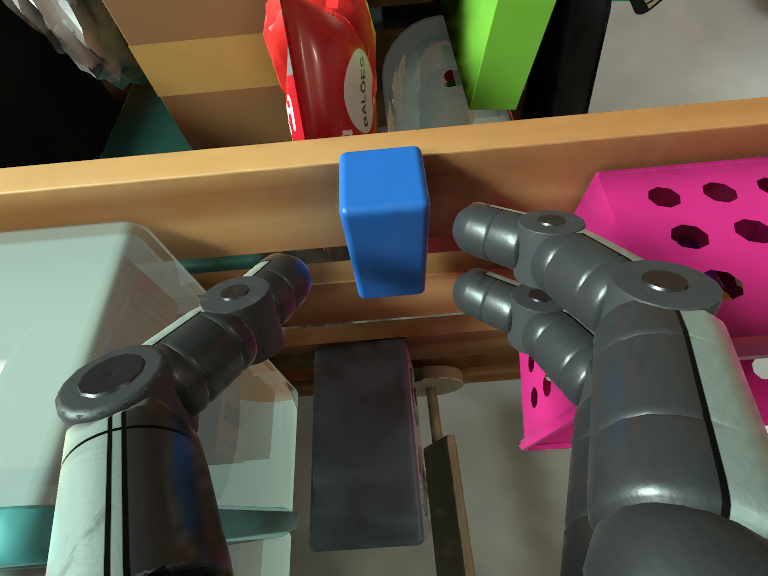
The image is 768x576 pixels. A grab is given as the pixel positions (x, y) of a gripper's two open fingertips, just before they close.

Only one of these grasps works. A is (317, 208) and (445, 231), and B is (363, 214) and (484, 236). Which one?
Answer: A

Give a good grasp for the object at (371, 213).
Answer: [[322, 219], [448, 209]]

